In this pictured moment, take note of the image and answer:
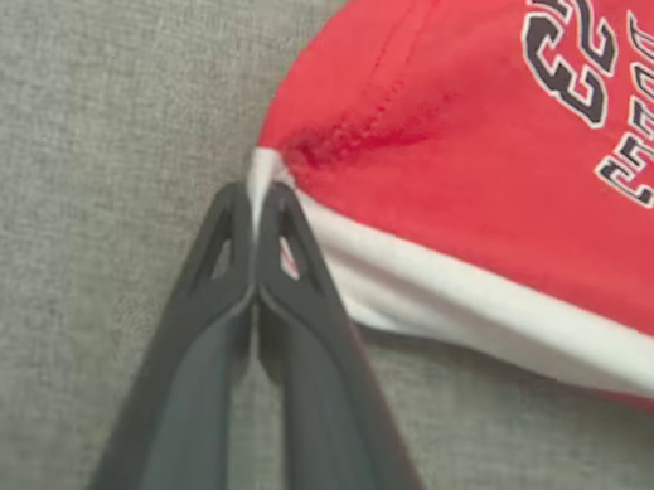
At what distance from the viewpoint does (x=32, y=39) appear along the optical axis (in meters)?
0.114

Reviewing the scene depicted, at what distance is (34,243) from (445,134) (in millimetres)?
92

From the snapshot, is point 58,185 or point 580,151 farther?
point 580,151

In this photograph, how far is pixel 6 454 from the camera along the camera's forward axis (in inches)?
3.69

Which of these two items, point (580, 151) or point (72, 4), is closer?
point (72, 4)

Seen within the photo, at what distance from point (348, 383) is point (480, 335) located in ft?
0.215

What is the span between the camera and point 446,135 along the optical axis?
14.4cm

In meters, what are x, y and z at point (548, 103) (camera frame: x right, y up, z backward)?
(0.055, 0.036, -0.159)

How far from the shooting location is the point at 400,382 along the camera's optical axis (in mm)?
126

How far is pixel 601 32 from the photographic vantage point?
7.05 inches

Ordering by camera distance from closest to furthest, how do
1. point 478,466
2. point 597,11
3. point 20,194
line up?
1. point 20,194
2. point 478,466
3. point 597,11

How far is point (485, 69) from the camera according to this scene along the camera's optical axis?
0.149 meters

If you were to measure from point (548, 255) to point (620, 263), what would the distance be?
2.1cm

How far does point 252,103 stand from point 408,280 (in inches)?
1.92

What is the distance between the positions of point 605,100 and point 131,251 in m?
0.131

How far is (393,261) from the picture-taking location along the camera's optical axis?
125 mm

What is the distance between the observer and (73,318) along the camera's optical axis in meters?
0.103

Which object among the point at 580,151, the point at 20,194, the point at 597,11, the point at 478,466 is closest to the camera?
the point at 20,194

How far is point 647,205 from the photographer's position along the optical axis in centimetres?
16.3

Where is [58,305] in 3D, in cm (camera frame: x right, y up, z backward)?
(-4.6, -1.1, -10.2)

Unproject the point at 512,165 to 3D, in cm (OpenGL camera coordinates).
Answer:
(4.2, 1.9, -14.9)

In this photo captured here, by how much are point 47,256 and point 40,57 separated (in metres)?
0.042

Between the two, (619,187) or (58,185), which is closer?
(58,185)
